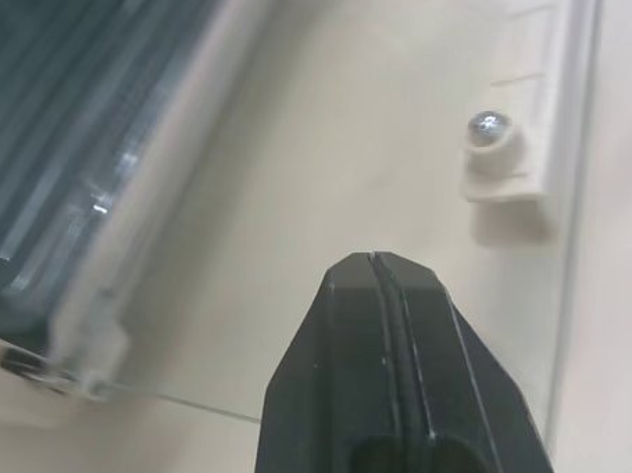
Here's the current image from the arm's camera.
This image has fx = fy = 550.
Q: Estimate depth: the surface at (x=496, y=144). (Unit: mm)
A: 188 millimetres.
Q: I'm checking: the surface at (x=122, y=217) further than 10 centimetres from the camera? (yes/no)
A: Yes.
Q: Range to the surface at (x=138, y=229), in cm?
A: 20.5 centimetres.
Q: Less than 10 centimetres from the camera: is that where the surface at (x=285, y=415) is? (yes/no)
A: Yes.
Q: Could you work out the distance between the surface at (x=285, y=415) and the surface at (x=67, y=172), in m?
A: 0.182 metres.
